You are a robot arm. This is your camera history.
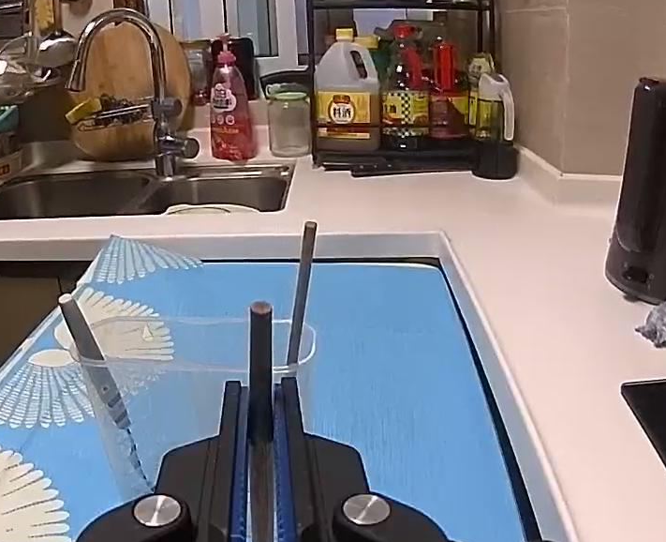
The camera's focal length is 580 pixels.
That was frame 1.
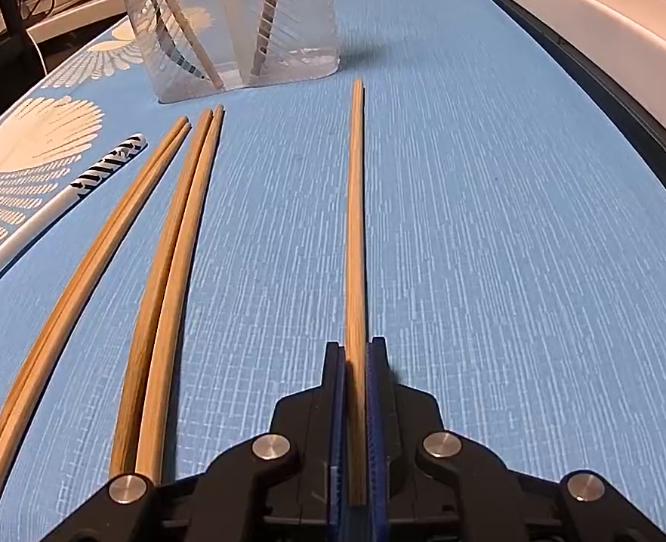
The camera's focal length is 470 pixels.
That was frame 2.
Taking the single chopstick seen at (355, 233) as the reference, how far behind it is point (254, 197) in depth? Taking the single chopstick seen at (355, 233) as the reference, point (254, 197) is farther away by 0.029 m.
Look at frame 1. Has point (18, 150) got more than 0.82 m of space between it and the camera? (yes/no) Yes
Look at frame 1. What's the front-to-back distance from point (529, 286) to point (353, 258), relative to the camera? Along the optical axis, point (353, 258) is offset behind point (529, 286) by 0.174 m.
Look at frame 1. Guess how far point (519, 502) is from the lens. Point (519, 502) sits 0.400 m from the camera.
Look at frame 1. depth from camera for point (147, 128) The camera sees point (147, 128) at a depth of 1.205 m.
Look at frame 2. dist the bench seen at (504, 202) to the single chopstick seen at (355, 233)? Straight-line distance, the bench seen at (504, 202) to the single chopstick seen at (355, 233): 0.061 m.
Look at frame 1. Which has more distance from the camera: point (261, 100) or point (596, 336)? Comparing point (261, 100) and point (596, 336), the more distant object is point (261, 100).
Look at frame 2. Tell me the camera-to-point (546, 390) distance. From where the picture was taken, point (546, 390) is about 0.114 m away.
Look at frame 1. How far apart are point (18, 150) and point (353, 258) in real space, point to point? The real-world distance between point (18, 150) and point (353, 258) is approximately 0.927 m.
